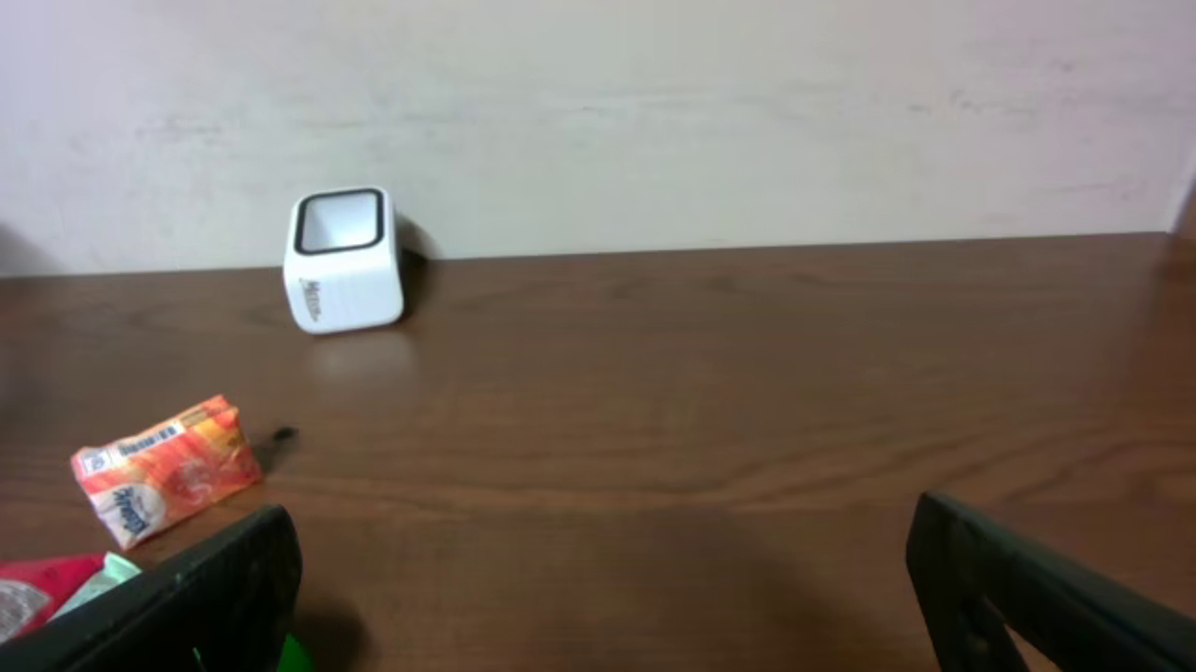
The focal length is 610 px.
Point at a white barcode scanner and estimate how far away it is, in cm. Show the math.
Position in the image: (342, 243)
Opposite edges: (284, 267), (399, 253)
Span in pixels = √((399 - 284)² + (267 - 253)²) = 116 px
Real span ≈ 8.7 cm
Depth = focal length · real span / span in pixels = 610 · 8.7 / 116 = 45.8 cm
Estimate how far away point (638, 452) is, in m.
0.35
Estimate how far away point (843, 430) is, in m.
0.36
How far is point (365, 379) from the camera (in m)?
0.43
